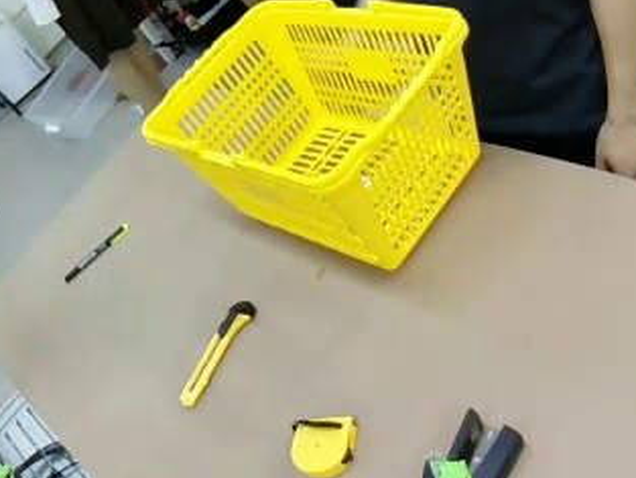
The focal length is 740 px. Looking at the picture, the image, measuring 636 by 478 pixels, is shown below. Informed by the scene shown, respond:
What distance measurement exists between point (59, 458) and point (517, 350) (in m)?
0.728

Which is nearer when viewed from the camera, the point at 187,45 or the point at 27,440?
the point at 27,440

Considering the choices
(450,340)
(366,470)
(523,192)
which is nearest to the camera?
(366,470)

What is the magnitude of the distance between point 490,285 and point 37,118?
3454mm

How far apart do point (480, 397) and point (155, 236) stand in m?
0.576

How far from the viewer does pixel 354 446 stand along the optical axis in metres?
0.692

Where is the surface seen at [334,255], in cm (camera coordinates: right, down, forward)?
(2.0, 1.9, 87.2)

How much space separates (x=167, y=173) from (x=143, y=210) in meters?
0.077

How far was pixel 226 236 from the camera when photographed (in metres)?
0.989

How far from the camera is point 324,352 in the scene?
786mm

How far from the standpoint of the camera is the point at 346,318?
0.803 meters

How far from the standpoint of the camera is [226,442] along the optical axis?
0.764m

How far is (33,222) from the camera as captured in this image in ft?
10.228

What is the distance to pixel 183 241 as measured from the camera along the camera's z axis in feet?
3.368

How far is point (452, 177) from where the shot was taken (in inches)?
32.26

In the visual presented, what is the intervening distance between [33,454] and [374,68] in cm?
78.1

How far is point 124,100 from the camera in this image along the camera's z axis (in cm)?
343.7

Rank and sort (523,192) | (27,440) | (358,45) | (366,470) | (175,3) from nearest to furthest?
(366,470) < (523,192) < (358,45) < (27,440) < (175,3)

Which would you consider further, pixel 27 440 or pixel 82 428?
pixel 27 440

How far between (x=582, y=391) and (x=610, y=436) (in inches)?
2.06

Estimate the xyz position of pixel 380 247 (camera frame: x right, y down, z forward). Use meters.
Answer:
(0.066, 0.008, 0.766)

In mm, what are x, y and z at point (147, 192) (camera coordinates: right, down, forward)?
(-271, -75, 1154)

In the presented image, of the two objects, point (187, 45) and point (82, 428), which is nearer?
point (82, 428)
